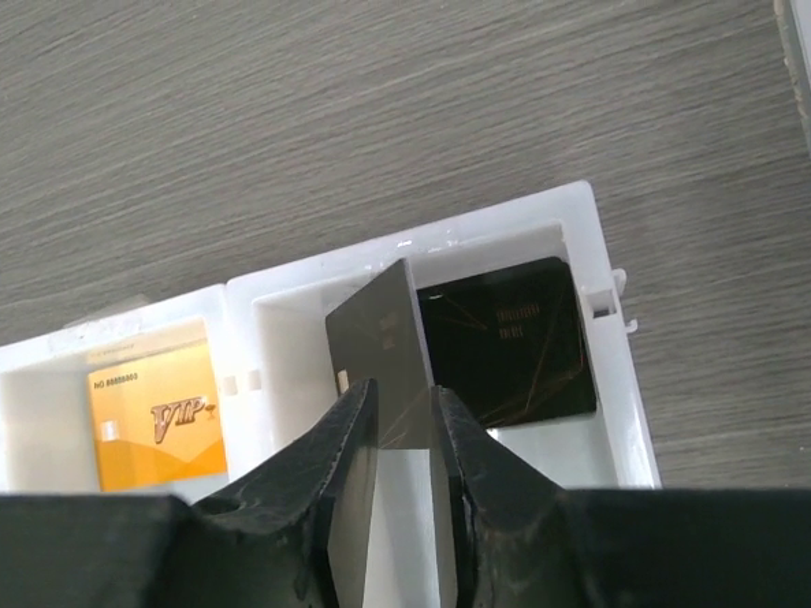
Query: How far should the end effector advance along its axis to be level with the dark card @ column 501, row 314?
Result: 0.052 metres.
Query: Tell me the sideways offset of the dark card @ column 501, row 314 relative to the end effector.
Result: 0.035 metres right.
